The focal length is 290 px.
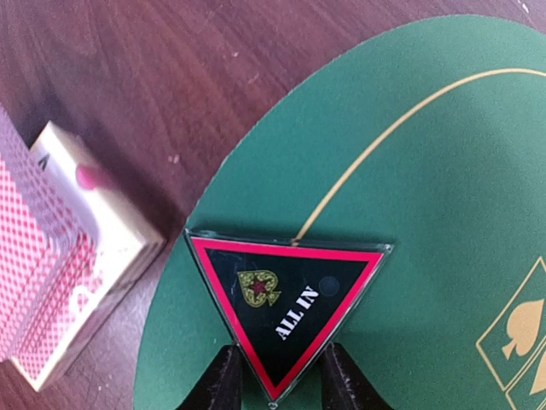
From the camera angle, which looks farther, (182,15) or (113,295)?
(182,15)

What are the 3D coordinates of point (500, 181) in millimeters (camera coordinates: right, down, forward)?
(99, -10, 102)

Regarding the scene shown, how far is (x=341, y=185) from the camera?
0.330 ft

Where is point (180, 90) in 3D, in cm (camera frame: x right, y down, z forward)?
(-3.9, -4.5, 10.6)

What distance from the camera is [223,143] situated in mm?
104

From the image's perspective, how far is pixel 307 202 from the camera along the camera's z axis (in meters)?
0.100

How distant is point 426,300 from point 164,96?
13.0 cm

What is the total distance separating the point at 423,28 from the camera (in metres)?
0.109

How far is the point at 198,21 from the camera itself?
0.110 m

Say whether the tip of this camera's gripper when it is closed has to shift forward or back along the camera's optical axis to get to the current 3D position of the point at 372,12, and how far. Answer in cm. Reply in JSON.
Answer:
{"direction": "forward", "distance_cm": 2.0}

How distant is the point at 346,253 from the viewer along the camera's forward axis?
0.085 meters

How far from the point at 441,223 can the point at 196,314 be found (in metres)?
0.098

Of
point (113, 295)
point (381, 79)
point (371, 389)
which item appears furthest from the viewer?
point (381, 79)

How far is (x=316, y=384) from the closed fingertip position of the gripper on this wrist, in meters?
0.019

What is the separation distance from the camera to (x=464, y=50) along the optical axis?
10.9 cm

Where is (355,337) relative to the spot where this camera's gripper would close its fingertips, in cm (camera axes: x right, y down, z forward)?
(2.7, -0.6, 0.3)

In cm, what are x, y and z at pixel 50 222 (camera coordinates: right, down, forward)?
(-6.7, 0.6, 6.7)

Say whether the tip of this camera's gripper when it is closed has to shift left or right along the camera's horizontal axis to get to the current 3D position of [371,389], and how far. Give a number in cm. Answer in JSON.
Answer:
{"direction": "right", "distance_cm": 2.3}

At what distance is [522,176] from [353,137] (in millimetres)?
88

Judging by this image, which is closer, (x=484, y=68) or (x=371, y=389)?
(x=371, y=389)

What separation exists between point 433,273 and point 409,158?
1.78 inches

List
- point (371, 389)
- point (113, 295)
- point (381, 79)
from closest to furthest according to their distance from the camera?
point (371, 389) < point (113, 295) < point (381, 79)

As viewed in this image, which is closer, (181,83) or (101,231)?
(101,231)

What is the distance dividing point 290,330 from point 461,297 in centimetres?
7.1

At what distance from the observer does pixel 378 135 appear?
103mm

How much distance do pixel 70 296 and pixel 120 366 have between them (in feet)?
0.131

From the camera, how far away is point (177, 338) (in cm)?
9.4
